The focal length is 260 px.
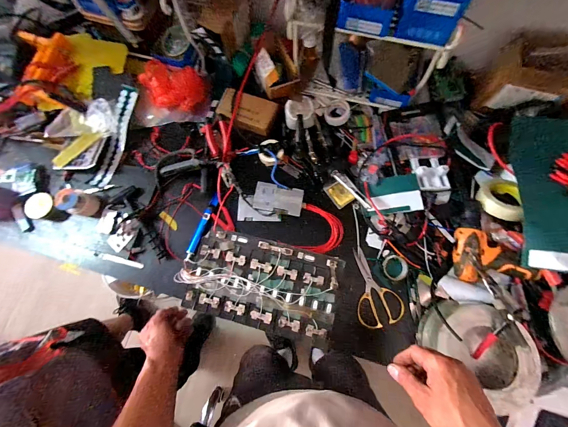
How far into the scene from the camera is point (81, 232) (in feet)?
2.264

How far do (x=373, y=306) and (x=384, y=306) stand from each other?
0.025m

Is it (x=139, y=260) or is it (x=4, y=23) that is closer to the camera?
(x=139, y=260)

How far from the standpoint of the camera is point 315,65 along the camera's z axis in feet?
2.394

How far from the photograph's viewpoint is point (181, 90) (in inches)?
28.04

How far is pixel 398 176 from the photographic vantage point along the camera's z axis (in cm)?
65.7

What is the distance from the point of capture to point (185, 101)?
28.70 inches

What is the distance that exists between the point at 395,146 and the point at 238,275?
1.621ft

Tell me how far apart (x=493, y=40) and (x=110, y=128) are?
3.197 ft

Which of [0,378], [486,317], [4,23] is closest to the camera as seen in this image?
[0,378]

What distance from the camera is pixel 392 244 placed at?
0.642m

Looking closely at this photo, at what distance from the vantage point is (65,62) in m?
0.724

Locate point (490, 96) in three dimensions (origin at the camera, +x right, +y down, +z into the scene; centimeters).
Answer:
(51.5, -29.1, 65.8)

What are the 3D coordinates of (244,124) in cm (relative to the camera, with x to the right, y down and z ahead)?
(-10.5, -24.0, 71.0)

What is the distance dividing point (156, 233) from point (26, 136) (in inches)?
19.41

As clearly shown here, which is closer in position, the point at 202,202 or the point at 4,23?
the point at 202,202

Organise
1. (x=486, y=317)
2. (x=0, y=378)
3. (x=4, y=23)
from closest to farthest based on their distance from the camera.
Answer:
(x=0, y=378) < (x=486, y=317) < (x=4, y=23)

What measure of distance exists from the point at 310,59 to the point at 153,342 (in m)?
0.769

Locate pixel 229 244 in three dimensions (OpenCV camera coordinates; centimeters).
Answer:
(-11.7, 6.7, 57.0)

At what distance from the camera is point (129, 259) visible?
0.665 metres

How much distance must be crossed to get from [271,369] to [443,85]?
2.908 feet

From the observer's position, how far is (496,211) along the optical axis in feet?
1.938

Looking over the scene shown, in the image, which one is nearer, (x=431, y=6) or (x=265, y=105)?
(x=431, y=6)
